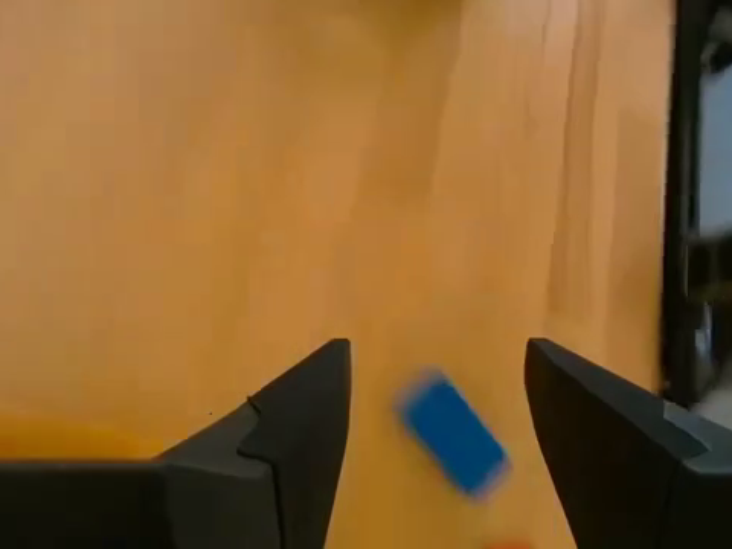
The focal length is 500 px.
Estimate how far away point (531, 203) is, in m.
0.347
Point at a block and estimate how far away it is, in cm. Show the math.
Position in the image: (452, 435)
Endpoints: (413, 386), (494, 484)
Span in the image = sqrt((494 - 413)^2 + (484 - 386)^2) = 127 px
Real span: about 7.4 cm
Distance from the camera = focal length * real span / span in the image = 500 * 7.4 / 127 = 29.1 cm
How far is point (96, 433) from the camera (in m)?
0.240
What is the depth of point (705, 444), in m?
0.061
